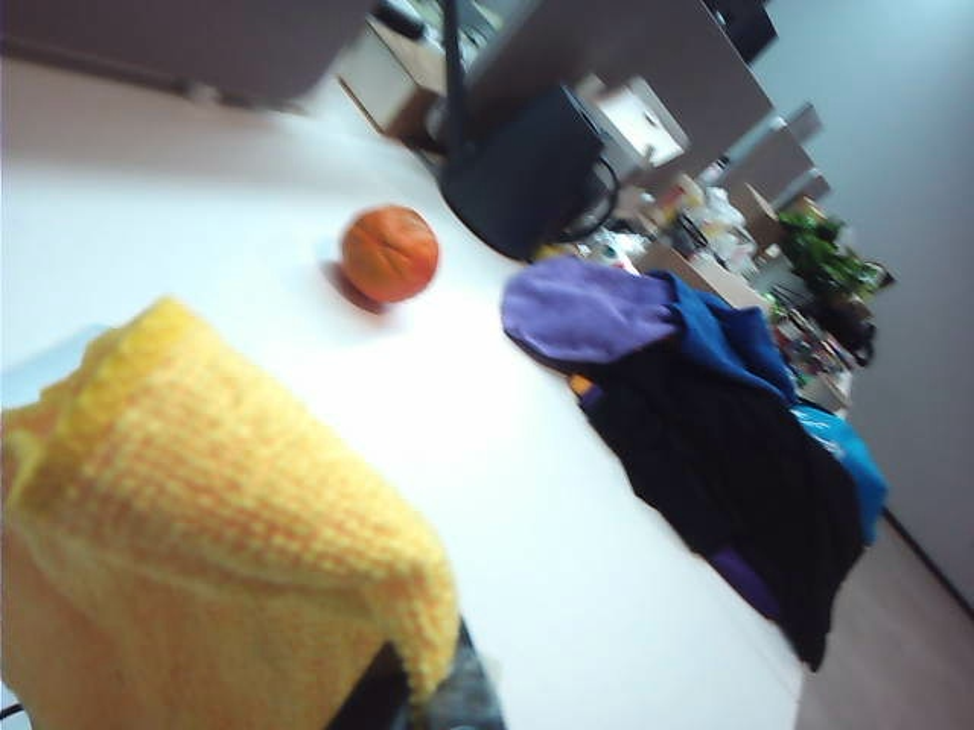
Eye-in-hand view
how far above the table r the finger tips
8.5 in
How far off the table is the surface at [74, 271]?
0.0 in
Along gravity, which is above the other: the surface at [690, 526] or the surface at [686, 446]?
the surface at [686, 446]
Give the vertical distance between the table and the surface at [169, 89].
0.0 in
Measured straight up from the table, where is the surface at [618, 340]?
2.7 in
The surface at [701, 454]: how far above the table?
2.5 in
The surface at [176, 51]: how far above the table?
1.5 in
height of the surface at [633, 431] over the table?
1.1 in
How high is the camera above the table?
11.4 in
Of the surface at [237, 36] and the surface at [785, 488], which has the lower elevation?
the surface at [237, 36]
